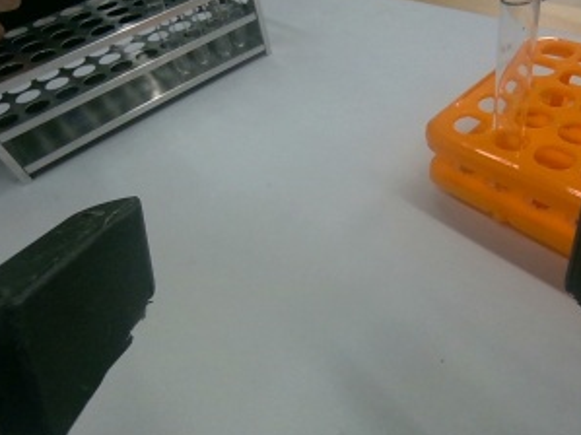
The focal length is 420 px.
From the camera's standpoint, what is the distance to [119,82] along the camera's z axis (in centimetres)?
34.7

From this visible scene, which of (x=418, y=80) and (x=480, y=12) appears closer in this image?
(x=418, y=80)

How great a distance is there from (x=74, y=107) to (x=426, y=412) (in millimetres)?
334

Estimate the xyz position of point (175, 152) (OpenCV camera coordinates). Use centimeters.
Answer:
(-8.7, -5.0, 33.3)

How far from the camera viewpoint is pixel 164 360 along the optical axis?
8.39 inches

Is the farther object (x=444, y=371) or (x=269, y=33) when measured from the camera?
(x=269, y=33)

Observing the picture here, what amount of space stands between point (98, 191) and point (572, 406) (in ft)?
1.021

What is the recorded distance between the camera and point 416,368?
18.3 cm

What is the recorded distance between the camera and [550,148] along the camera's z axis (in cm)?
19.0

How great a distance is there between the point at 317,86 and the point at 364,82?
0.040m

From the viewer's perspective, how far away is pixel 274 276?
0.234 metres

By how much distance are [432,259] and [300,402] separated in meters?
0.099

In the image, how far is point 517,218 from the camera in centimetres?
20.3

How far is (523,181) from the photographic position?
0.617 feet

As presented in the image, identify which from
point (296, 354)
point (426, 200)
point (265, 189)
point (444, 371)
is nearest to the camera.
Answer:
point (444, 371)

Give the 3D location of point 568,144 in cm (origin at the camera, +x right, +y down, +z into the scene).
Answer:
(13.2, -3.5, 18.8)

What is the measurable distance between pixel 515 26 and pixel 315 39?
11.36 inches

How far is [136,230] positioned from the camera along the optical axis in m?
0.085

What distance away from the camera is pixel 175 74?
14.99 inches

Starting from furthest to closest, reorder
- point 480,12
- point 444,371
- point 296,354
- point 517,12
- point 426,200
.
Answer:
point 480,12, point 426,200, point 296,354, point 444,371, point 517,12

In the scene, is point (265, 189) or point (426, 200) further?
point (265, 189)

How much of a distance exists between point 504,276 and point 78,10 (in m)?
0.394

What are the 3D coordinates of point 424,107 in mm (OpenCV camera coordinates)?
(102, -83, 312)
